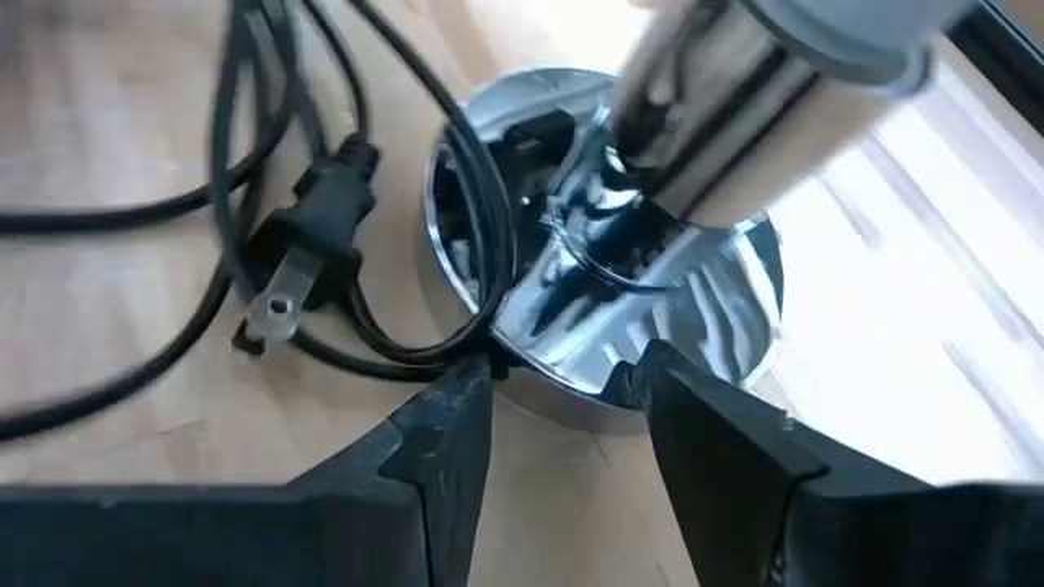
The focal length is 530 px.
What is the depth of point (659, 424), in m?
0.099
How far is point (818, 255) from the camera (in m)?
0.165
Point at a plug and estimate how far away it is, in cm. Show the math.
Position in the image: (302, 260)
Endpoints: (269, 216), (348, 282)
Span in pixels = sqrt((348 - 269)^2 + (282 - 216)^2) = 103 px
True span ≈ 2.0 cm
Distance from the camera = focal length * true span / span in pixels = 530 * 2.0 / 103 = 10.3 cm
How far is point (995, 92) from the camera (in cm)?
26.4
